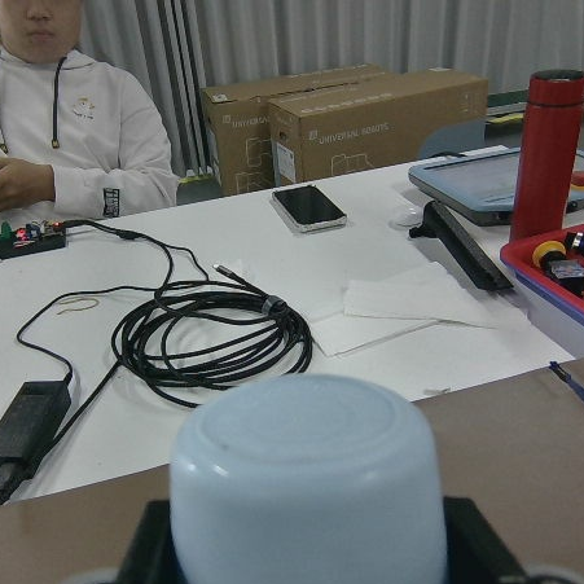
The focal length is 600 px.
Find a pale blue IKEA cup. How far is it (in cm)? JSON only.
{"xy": [307, 514], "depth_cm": 10.7}
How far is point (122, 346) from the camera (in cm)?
68.1
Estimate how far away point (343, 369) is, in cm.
62.8
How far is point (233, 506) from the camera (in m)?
0.11
